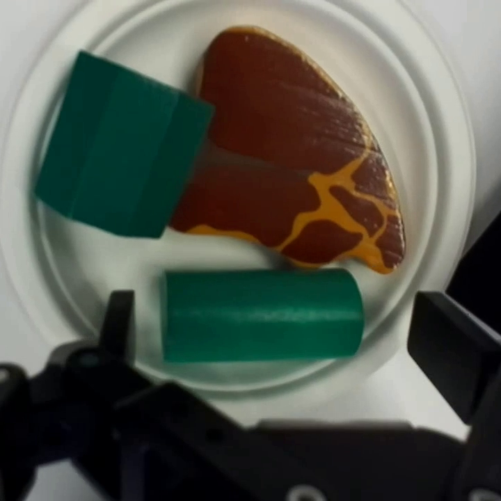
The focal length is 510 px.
breadth of the green cylinder block seen at 262,315 (m): 0.030
spatial distance the green cylinder block seen at 262,315 to the faceted green block seen at 125,146 (m): 0.069
the brown toy steak seen at 284,154 depth (from camera) (m): 0.163
est. length of the green cylinder block seen at 262,315 (m): 0.066
